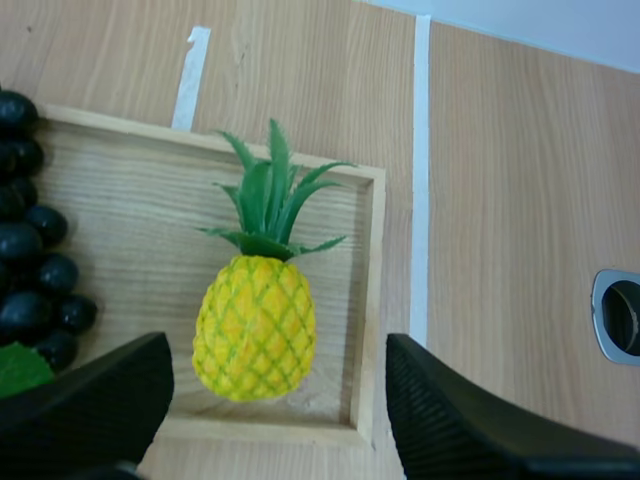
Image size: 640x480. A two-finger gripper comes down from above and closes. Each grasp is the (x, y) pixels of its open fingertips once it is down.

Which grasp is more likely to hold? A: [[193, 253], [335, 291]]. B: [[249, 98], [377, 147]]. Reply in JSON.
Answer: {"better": "A", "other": "misses"}

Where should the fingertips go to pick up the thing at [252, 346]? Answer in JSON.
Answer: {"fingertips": [[197, 260], [330, 286]]}

